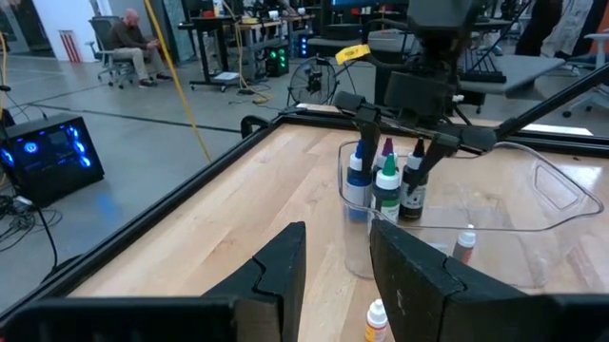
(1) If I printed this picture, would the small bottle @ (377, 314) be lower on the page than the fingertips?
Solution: yes
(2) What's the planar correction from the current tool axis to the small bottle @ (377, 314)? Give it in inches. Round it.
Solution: 2 in to the right and 6 in down
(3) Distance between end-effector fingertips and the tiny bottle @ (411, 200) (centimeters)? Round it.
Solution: 33 cm
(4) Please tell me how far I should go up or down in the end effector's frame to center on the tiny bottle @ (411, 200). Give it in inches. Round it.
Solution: 5 in down
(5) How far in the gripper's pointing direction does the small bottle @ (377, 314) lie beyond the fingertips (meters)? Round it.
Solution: 0.12 m
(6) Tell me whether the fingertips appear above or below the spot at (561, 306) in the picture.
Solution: above
